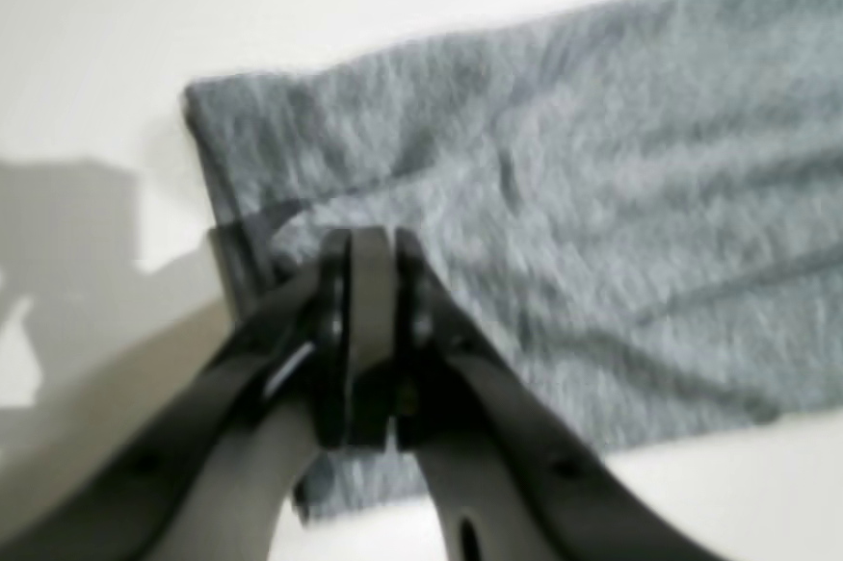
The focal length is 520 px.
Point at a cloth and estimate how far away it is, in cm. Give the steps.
Position in the image: (669, 165)
Endpoints: (573, 12), (651, 443)
Span in the image = √((651 − 573)² + (443 − 12)²) = 438 px
Actual span ≈ 15.3 cm
Distance = focal length × actual span ÷ span in the image = 520 × 15.3 ÷ 438 = 18.2 cm
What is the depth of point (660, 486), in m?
0.190
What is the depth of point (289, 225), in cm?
16.3
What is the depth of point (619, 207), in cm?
18.4
